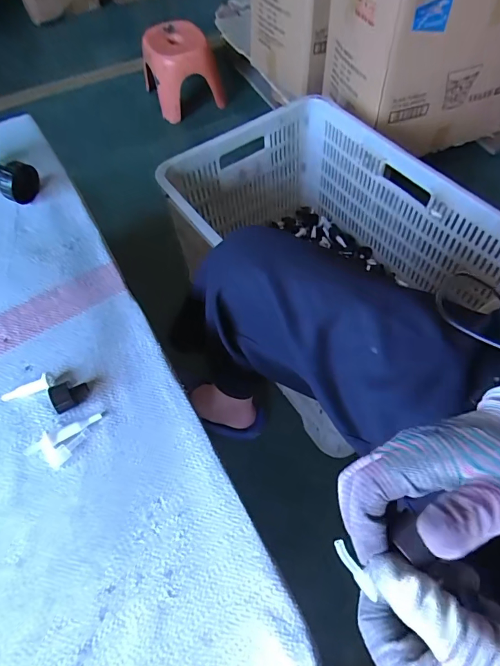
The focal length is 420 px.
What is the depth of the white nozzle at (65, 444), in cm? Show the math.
Endpoints: (49, 465), (103, 411)
Physical span ≈ 7.9 cm
Span in the image = √((103 - 49)² + (465 - 411)²) = 76 px
Distance = focal length × physical span / span in the image = 420 × 7.9 / 76 = 43.7 cm
